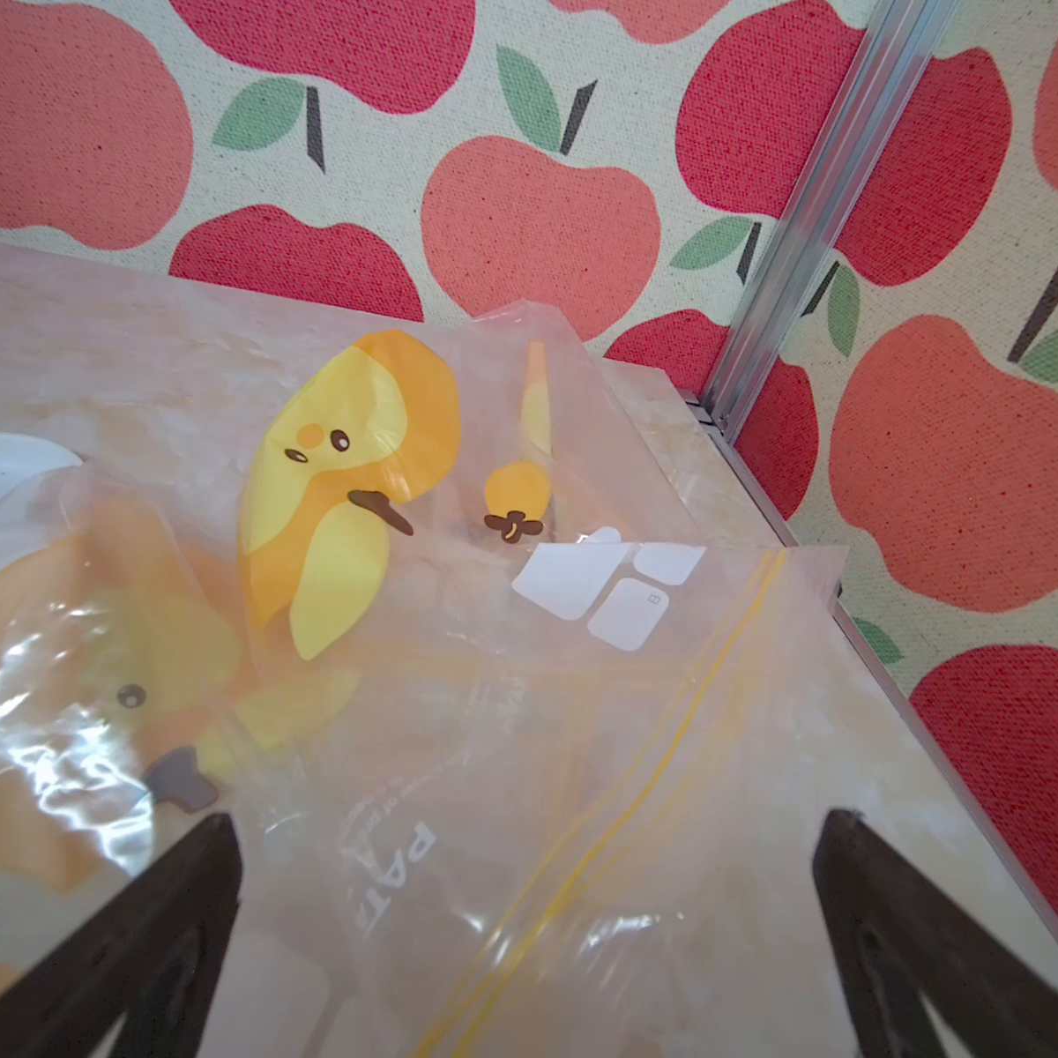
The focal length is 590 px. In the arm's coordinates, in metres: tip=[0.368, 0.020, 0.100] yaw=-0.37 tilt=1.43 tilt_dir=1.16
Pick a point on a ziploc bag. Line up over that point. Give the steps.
Ziploc bag: pixel (496, 825)
Where the gripper would land: (433, 1043)
Gap right in the picture ≈ 0.013 m
Gap up in the picture ≈ 0.051 m
Picture right, in the arm's axes = (cos(yaw), sin(yaw)) = (cos(-0.37), sin(-0.37)) = (0.932, -0.362)
Picture up, in the arm's axes = (-sin(yaw), cos(yaw)) = (0.362, 0.932)
Move = gap right × picture right + gap up × picture up = 0.013 × (0.932, -0.362) + 0.051 × (0.362, 0.932) = (0.031, 0.043) m
Goal = tip + move = (0.368, 0.020) + (0.031, 0.043) = (0.399, 0.063) m
Length of the move = √(0.031² + 0.043²) = 0.053 m
Already lined up (within 0.02 m)? 0.053 ≥ 0.02, so no
